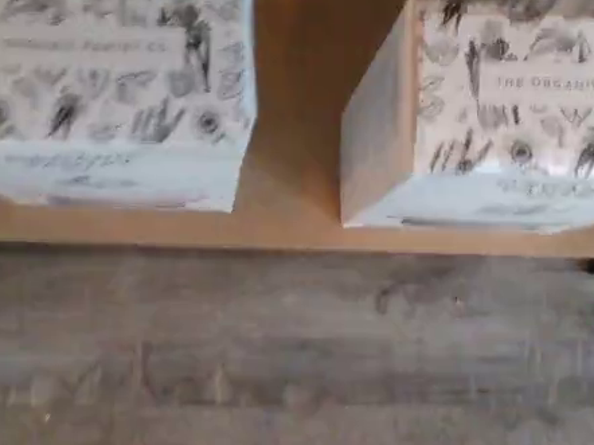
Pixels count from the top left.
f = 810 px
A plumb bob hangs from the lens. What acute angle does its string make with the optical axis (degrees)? 10 deg
